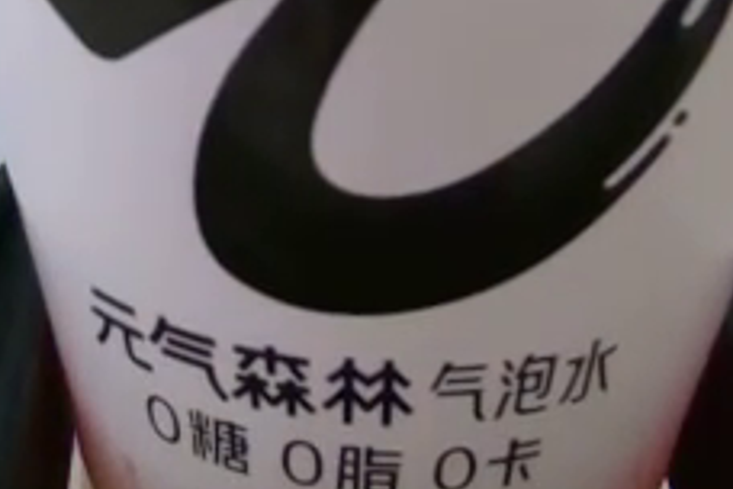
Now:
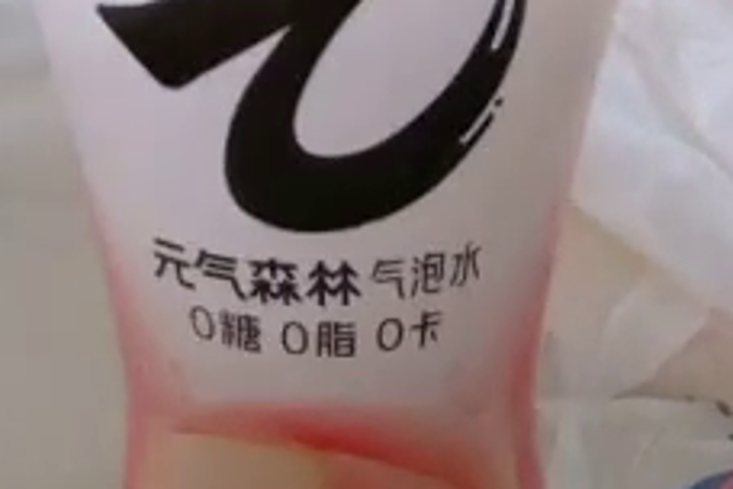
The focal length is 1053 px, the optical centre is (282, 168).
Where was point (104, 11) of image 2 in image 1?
moved
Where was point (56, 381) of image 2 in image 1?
out of view
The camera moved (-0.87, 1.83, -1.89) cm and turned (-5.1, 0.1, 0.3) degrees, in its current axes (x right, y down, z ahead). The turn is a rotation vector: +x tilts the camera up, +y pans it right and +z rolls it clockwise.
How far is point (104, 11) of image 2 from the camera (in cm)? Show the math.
Same point in image 1: it moved, so can't triangulate
Depth ≈ 9.6 cm
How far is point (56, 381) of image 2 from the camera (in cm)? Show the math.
Same point in image 1: out of view, so can't triangulate
Depth ≈ 20.6 cm
